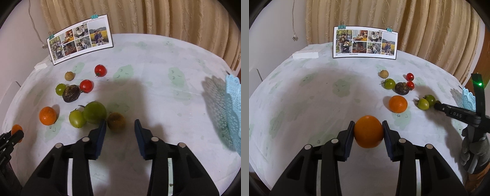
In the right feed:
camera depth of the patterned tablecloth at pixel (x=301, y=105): 7 inches
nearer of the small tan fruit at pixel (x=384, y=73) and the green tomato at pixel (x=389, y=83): the green tomato
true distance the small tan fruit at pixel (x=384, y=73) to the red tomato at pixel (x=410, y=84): 3 inches
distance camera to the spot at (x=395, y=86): 9 inches
